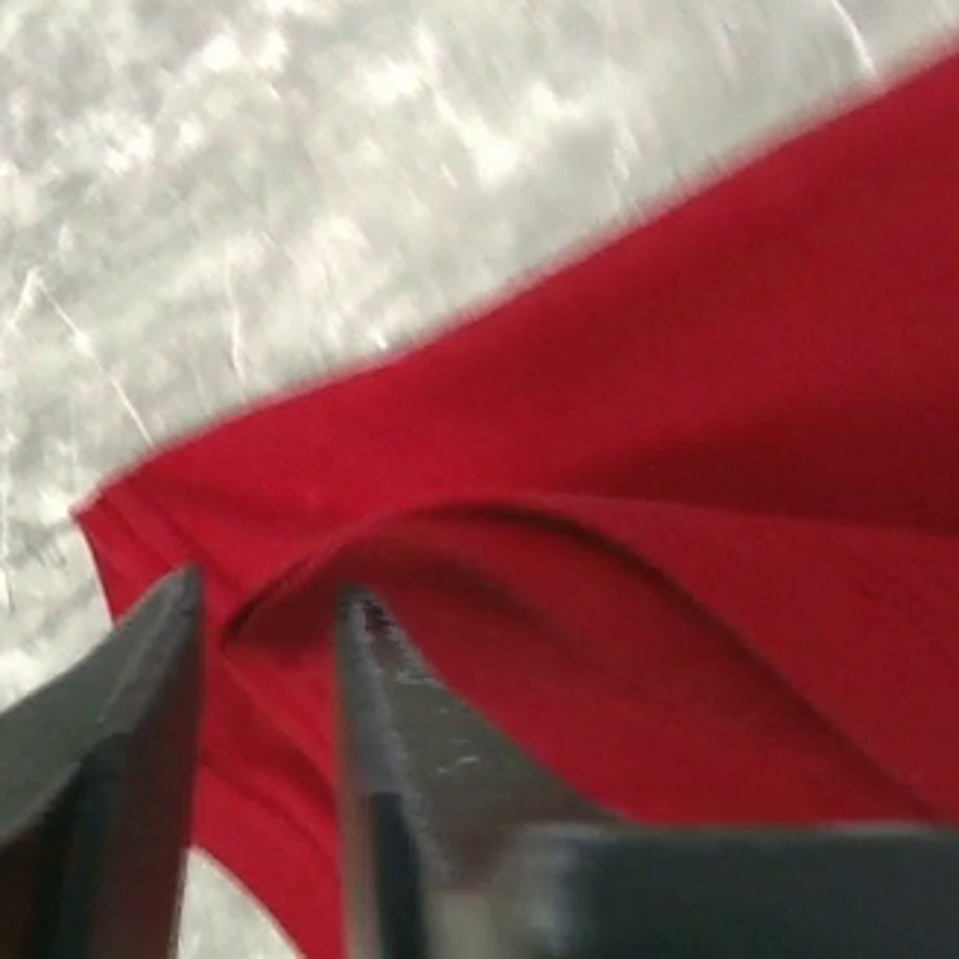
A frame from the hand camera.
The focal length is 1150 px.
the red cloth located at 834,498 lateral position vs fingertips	0.103 m to the right
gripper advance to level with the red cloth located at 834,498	0.052 m
